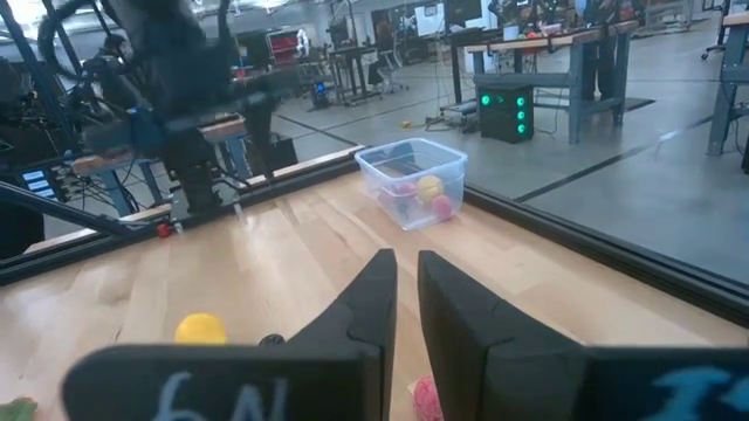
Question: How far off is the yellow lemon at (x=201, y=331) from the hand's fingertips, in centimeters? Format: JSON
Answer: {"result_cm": 32.9}

